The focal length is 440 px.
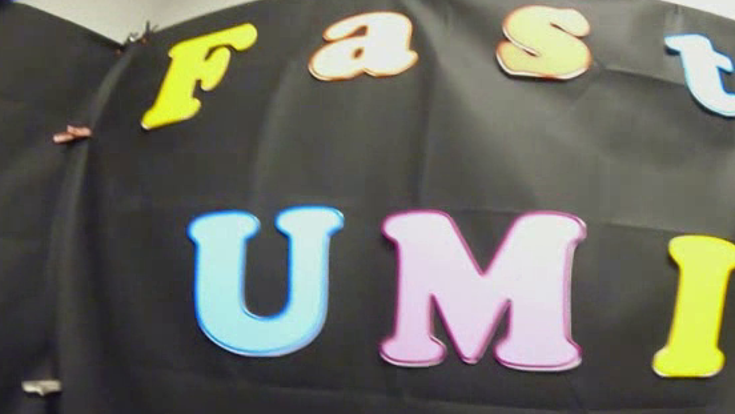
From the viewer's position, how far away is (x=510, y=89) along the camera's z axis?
0.825m

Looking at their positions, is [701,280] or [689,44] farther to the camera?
[689,44]

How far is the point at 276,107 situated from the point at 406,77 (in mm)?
282

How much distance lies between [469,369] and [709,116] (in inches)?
30.91

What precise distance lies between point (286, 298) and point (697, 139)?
2.919ft

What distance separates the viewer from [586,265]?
0.688 metres

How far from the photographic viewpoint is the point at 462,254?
753 millimetres

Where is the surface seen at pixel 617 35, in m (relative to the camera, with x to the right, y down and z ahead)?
(0.494, -0.494, 0.811)

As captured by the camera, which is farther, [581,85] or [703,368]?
[581,85]

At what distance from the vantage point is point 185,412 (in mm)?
807

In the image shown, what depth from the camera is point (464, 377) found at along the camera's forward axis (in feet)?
2.255

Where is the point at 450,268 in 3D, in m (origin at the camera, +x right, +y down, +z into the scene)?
(0.146, 0.123, 0.752)

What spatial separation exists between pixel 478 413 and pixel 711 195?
66.9 centimetres

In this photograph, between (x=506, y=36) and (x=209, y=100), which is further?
(x=209, y=100)

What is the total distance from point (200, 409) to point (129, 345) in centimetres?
25.9

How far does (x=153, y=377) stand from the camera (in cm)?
84.8

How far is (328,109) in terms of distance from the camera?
0.906 metres

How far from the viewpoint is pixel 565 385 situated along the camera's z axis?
0.634m

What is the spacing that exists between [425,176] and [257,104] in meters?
0.441

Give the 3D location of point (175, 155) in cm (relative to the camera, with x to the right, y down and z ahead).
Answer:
(-46.4, -17.2, 97.3)

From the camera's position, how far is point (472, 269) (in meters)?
0.741
